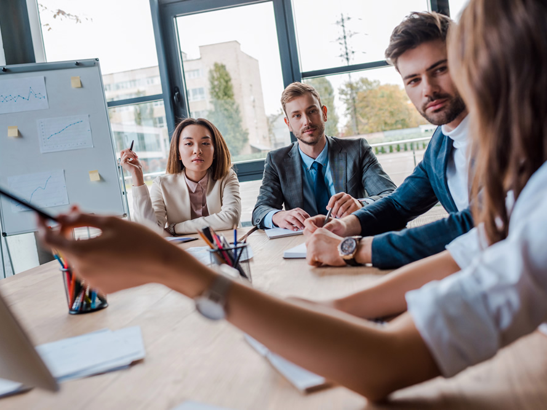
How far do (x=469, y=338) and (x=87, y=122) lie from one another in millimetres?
3112

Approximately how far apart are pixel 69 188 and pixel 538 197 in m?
3.11

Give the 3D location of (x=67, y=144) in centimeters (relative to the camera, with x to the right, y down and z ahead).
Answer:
(-139, -41, 310)

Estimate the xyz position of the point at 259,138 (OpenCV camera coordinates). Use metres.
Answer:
(-0.11, -0.54, 3.73)

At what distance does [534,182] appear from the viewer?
1.59 ft

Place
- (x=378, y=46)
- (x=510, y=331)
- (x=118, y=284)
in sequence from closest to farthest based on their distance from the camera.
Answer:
(x=510, y=331)
(x=118, y=284)
(x=378, y=46)

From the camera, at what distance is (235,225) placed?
2400 mm

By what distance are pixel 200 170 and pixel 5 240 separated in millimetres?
1470

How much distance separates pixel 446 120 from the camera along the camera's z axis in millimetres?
1614

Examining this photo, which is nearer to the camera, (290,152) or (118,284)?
(118,284)

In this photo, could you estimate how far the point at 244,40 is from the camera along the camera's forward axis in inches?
145

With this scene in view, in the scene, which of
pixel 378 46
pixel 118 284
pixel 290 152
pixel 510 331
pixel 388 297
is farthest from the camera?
pixel 378 46

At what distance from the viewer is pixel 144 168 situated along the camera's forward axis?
3863 millimetres

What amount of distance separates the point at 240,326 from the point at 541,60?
46cm

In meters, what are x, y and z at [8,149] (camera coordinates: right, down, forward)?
(-1.75, -0.37, 3.04)

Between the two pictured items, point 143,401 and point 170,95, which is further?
point 170,95

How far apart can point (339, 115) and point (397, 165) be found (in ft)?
2.00

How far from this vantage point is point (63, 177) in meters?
3.09

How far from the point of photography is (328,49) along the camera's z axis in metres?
3.58

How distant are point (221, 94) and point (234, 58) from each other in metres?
0.31

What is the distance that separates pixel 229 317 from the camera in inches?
20.9

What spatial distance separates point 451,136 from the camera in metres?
1.58

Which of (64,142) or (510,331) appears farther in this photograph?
(64,142)
